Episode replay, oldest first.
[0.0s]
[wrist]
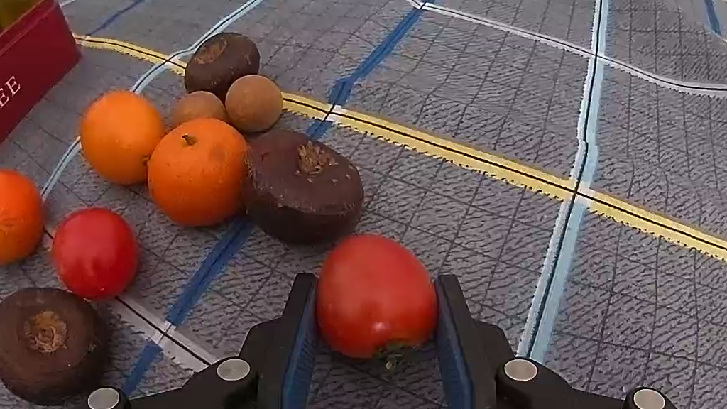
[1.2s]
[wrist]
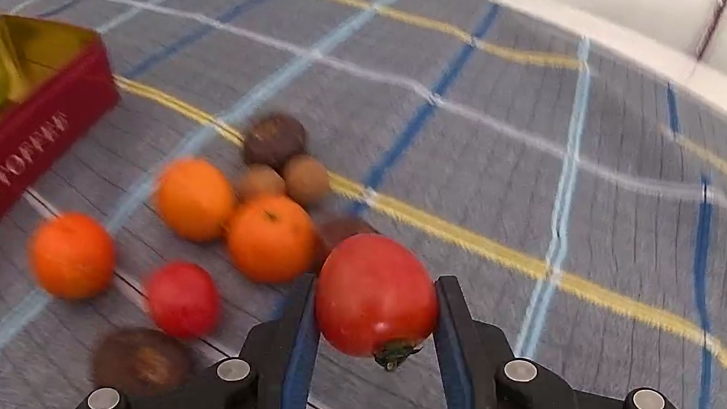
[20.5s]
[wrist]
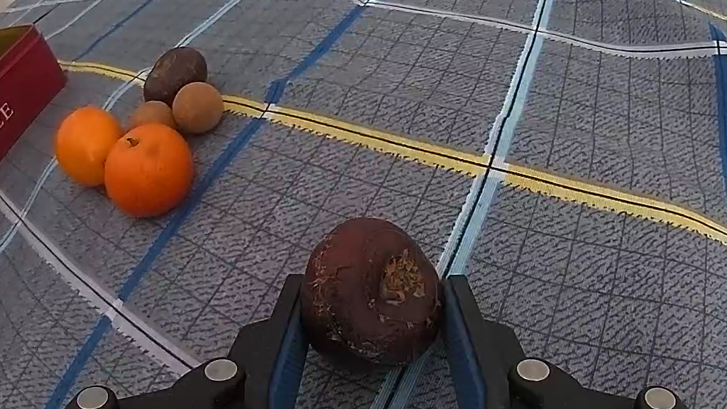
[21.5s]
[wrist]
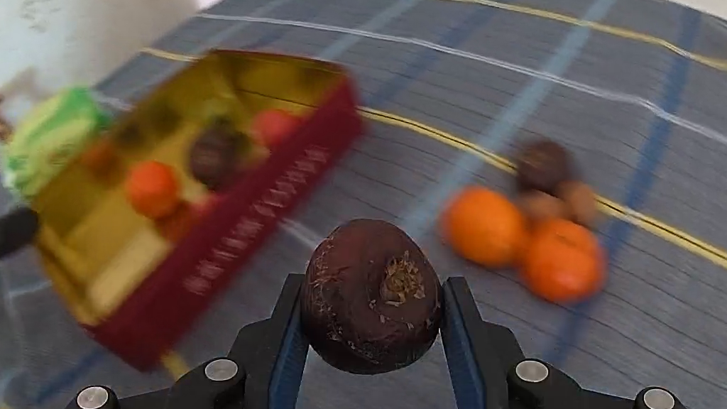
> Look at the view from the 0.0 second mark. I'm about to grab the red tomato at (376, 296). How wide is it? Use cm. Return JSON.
{"answer_cm": 3.0}
